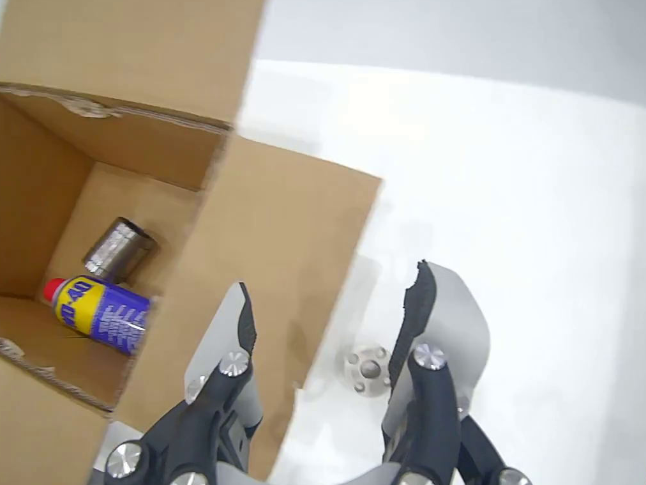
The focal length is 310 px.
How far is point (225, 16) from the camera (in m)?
0.225
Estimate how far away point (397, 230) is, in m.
0.369
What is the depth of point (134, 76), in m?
0.243
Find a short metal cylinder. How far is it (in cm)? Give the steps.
Location: (119, 249)
Edge pixels: (98, 278), (140, 228)
Span in pixels = √((140 - 98)² + (278 - 228)²) = 65 px
Physical span ≈ 7.8 cm
Depth = focal length × physical span / span in pixels = 310 × 7.8 / 65 = 37.2 cm
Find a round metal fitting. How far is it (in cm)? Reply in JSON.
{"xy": [369, 370], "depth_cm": 33.2}
